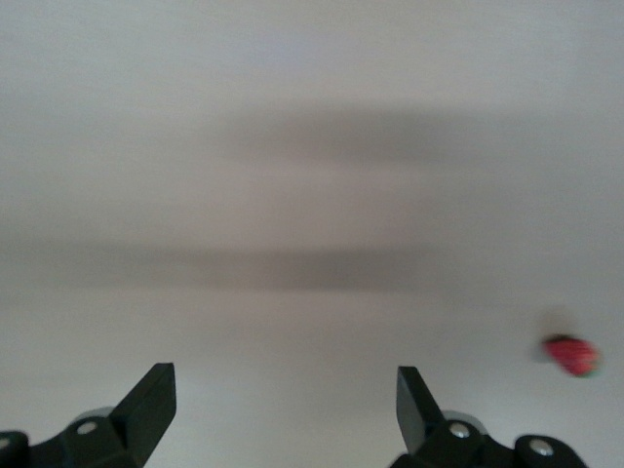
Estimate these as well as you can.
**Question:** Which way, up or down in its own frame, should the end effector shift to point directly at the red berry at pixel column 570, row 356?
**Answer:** down

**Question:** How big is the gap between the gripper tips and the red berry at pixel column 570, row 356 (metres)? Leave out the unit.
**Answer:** 0.263

